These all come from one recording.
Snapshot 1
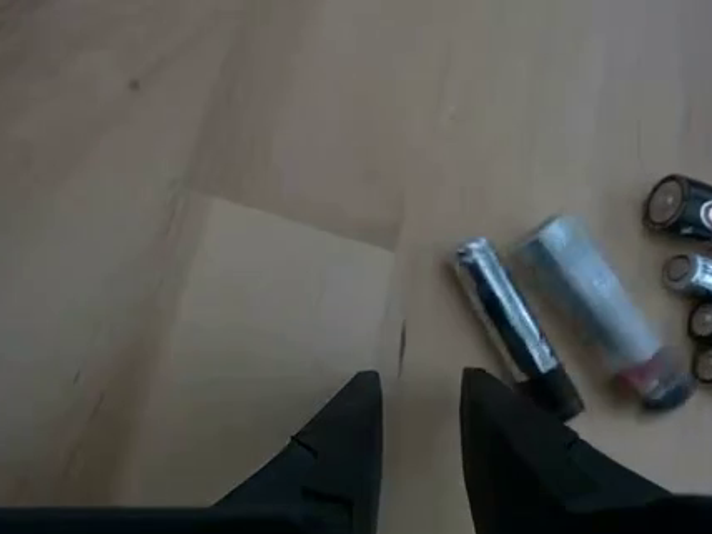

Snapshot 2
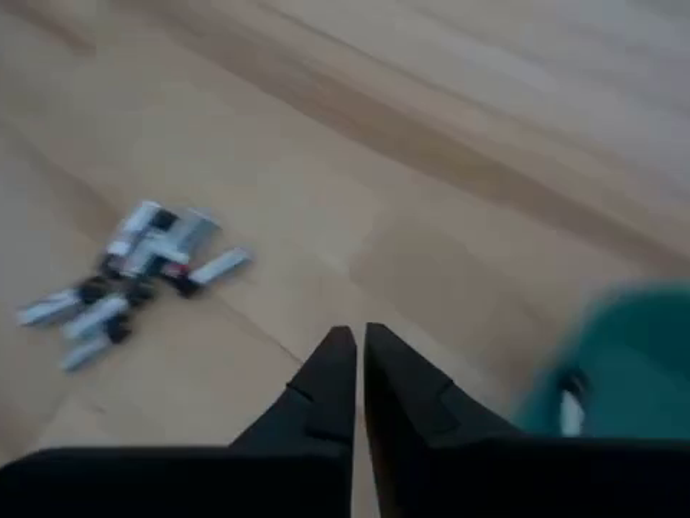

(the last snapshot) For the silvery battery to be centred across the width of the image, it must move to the right.
